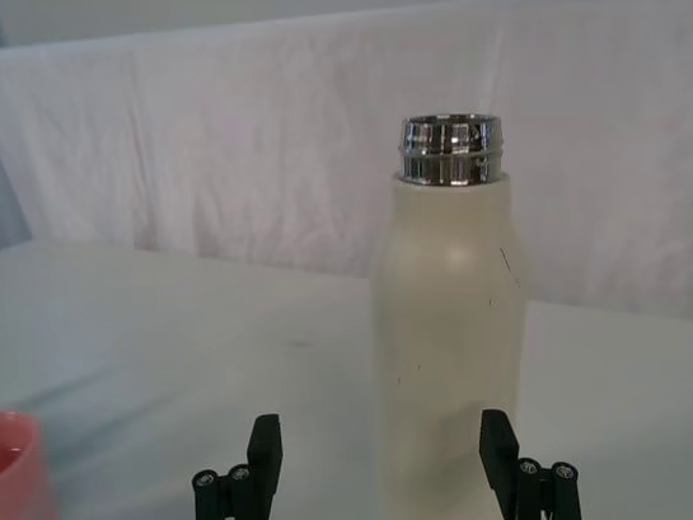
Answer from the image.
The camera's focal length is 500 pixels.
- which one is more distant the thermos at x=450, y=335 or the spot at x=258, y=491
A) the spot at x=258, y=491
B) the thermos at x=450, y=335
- B) the thermos at x=450, y=335
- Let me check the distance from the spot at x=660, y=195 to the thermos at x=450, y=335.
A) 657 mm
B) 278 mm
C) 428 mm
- C) 428 mm
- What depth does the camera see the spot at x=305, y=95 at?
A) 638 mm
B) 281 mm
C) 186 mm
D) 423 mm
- A) 638 mm
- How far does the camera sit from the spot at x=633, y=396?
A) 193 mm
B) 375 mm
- B) 375 mm
